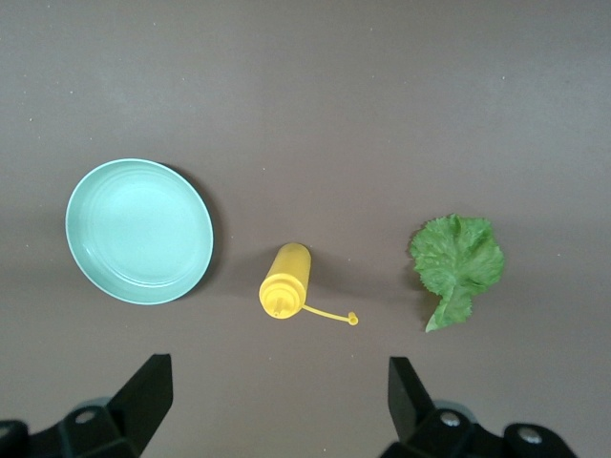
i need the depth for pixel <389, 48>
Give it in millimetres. Somewhere near 444 mm.
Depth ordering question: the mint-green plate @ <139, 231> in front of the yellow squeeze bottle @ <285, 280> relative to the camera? nope
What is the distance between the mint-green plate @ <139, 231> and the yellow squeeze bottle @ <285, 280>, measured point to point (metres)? Around 0.25 m.
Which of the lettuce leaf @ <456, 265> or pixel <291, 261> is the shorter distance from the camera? It looks like pixel <291, 261> is nearer.
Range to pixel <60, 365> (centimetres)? About 56 cm from the camera.
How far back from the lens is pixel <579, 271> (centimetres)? About 50 cm.
